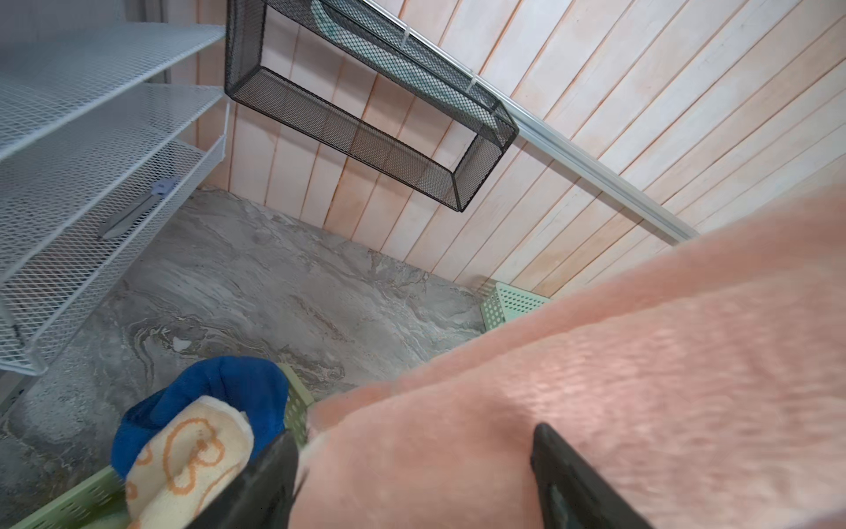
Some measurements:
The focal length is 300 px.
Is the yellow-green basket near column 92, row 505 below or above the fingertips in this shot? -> below
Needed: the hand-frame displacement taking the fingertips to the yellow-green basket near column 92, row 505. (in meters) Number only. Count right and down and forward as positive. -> -0.276, 0.194, 0.085
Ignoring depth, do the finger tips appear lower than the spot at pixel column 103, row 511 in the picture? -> no
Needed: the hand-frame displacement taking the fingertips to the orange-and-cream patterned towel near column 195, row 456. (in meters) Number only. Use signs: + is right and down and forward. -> -0.168, 0.134, 0.086
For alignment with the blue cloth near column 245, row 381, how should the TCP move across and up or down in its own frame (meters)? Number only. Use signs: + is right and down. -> -0.183, 0.158
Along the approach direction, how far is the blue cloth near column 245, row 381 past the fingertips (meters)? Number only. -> 0.182
